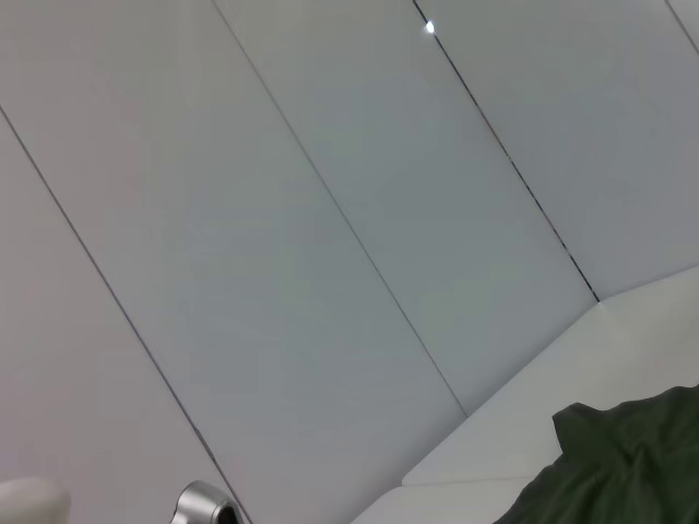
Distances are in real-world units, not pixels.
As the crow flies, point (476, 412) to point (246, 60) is 68.2 cm.
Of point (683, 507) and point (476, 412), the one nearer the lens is point (683, 507).
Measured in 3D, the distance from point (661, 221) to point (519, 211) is 24.5 cm.
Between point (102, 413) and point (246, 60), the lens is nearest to point (102, 413).
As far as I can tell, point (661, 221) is 112.6 cm from the camera.
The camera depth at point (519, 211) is 125.8 cm.
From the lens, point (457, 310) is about 115.2 cm away.
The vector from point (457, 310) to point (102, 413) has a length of 59.4 cm.
